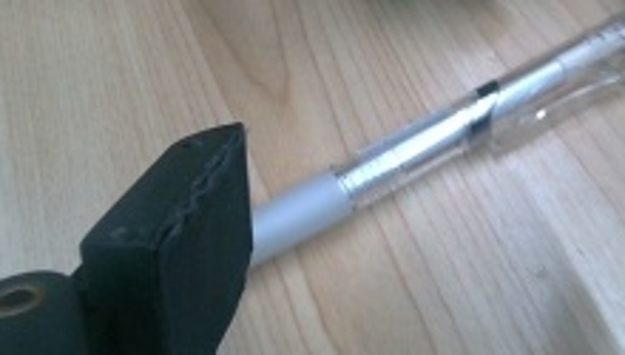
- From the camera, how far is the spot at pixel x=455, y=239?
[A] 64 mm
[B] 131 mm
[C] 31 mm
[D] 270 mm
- B
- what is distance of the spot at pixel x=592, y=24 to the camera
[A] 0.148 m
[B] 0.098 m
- A
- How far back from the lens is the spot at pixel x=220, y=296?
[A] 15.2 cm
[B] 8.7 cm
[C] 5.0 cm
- B
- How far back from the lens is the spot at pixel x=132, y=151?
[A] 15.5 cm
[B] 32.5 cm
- A
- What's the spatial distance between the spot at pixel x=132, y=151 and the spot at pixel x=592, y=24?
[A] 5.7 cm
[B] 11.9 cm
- B
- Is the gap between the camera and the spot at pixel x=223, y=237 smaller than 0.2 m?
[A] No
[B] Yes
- B
